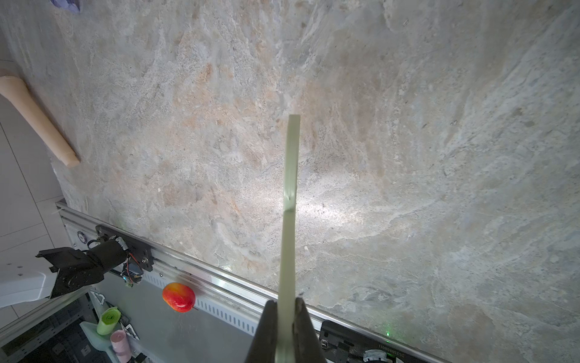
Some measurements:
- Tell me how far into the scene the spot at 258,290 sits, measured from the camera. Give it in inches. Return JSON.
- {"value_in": 14.7}
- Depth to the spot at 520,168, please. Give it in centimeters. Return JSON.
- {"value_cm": 18.2}
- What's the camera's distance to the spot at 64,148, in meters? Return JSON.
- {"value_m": 0.472}
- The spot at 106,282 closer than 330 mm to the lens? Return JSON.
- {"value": false}
